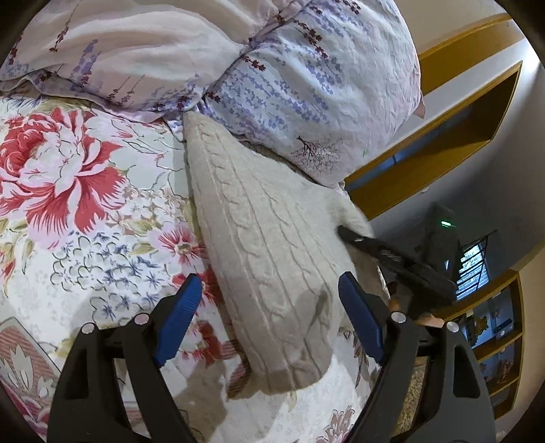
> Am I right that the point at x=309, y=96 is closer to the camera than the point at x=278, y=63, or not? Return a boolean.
false
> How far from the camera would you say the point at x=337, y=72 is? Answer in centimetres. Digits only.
23.2
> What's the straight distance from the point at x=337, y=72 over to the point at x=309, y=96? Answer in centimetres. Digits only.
5.9
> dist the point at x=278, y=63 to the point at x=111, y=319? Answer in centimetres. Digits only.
29.6
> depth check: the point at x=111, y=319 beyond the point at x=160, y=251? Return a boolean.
false
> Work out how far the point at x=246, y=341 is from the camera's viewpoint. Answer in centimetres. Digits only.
11.4
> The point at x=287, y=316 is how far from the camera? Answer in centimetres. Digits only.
11.4
